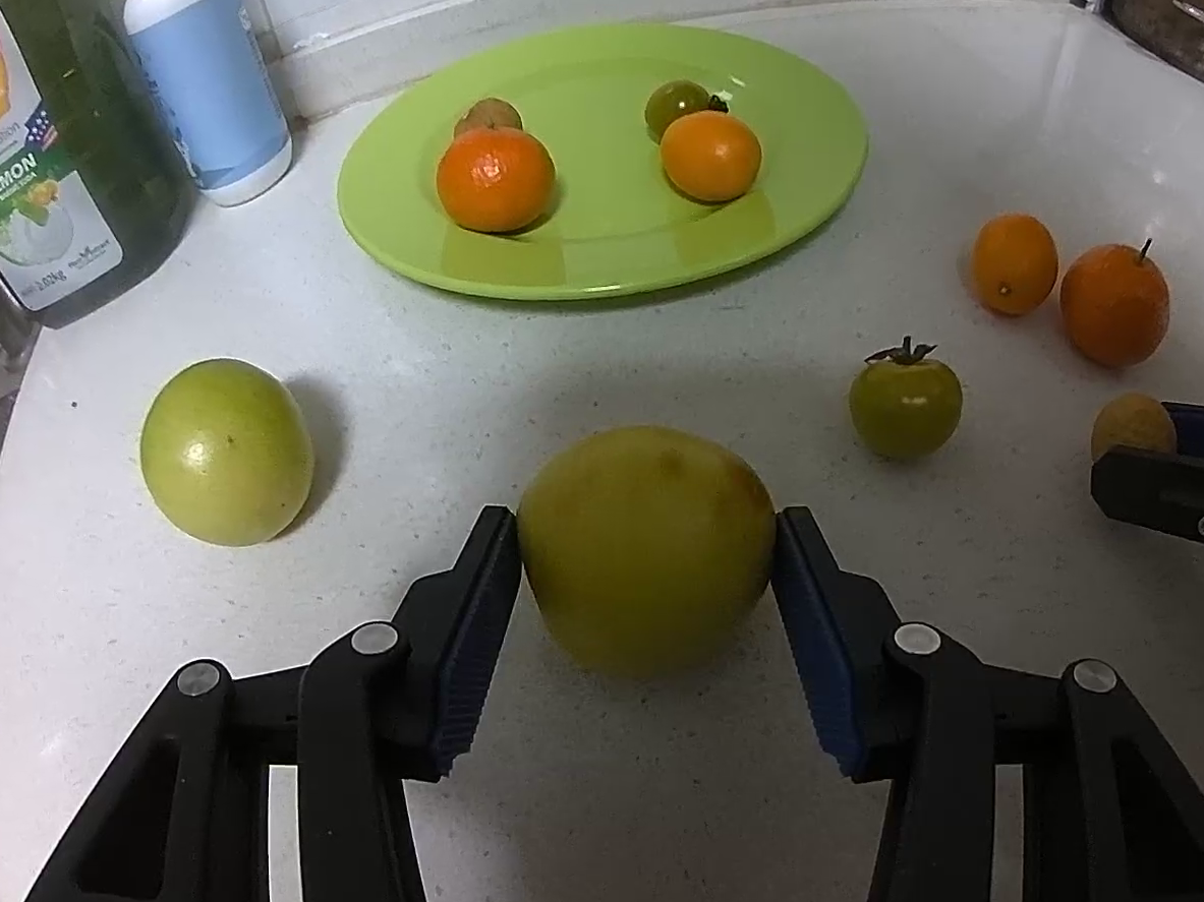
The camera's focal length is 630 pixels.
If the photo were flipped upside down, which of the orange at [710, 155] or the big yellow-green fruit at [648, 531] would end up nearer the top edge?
the big yellow-green fruit
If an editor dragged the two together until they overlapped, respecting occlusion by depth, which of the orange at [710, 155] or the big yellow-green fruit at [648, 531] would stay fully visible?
the big yellow-green fruit
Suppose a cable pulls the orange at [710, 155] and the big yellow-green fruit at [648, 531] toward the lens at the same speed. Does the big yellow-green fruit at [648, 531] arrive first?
yes
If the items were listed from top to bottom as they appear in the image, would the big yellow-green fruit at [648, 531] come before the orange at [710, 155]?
no
